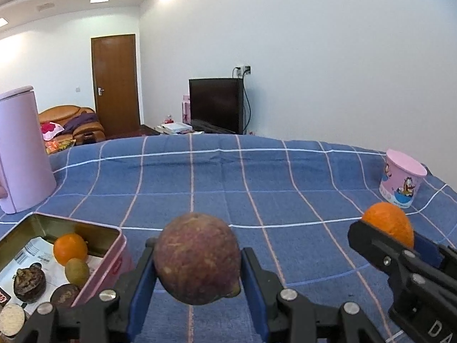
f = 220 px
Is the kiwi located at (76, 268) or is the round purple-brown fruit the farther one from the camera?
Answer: The kiwi
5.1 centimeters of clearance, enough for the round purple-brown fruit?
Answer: Yes
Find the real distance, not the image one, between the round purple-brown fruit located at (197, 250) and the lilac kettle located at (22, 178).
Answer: Approx. 36.9 centimeters
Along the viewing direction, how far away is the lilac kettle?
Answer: Approx. 29.0 centimeters
